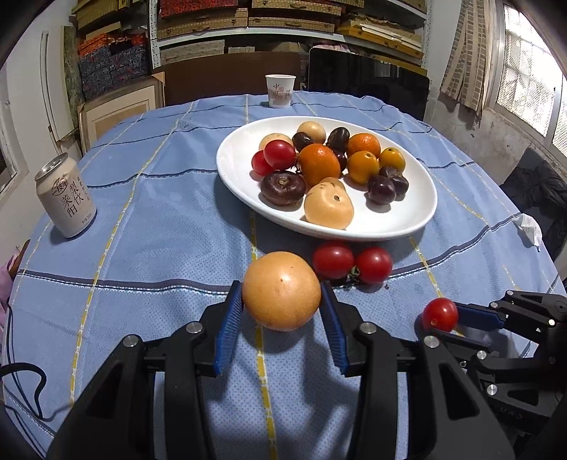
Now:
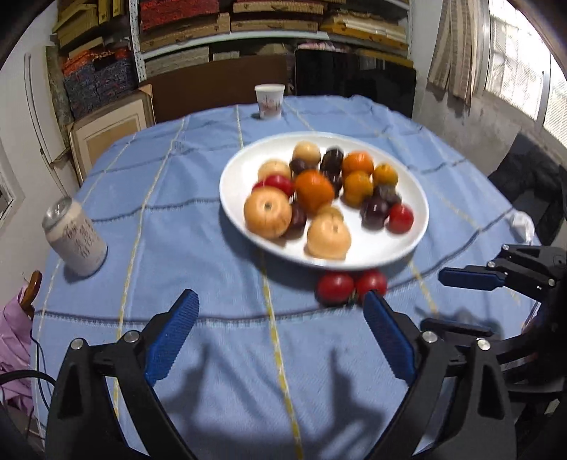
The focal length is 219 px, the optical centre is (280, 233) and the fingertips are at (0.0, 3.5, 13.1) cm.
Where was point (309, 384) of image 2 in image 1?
[292, 374]
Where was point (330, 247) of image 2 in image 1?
[330, 215]
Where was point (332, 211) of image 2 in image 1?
[334, 181]
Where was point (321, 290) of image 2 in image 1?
[317, 261]
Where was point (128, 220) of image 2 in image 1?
[122, 186]
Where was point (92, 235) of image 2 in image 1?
[82, 193]
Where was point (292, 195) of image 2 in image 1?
[294, 165]
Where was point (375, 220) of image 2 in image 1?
[380, 197]
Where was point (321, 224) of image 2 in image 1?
[322, 191]
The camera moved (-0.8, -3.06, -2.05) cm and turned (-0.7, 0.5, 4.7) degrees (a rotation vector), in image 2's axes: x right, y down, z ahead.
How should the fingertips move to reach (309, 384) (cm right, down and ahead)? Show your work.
Same point in image 1: (292, 374)
Lens distortion: too large to triangulate
Depth by eye ≈ 13.6 cm
Right of the camera ≈ 2.2 cm
Down from the camera ≈ 11.5 cm
Offset = (right, down, depth) − fingertips = (2.2, 11.5, 13.6) − (0.0, 3.5, 13.1) = (2.2, 8.0, 0.5) cm
Would closing now pinch that exact spot? no
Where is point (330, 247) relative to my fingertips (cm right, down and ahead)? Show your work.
Same point in image 1: (330, 215)
Lens distortion: small
Corrected for the turn = (330, 215) rotated by (0.7, -0.5, -4.7) degrees = (326, 208)
Parallax in y = 208 − 247 = -39 px
Pixels from centre = 208 − 233 = -25 px
Depth = (focal length × move down − pixels from centre × move ahead) ÷ parallax = (219 × (-3.06) − (-25) × (-2.05)) ÷ (-39) = (-670.14 − 51.25) ÷ (-39) = -721.39 ÷ (-39) = 18.5 cm
Right of the camera ≈ 4.4 cm
Down from the camera ≈ 1.2 cm
Offset = (right, down, depth) − fingertips = (4.4, 1.2, 18.5) − (0.0, 3.5, 13.1) = (4.4, -2.3, 5.4) cm
Would closing now pinch that exact spot? no
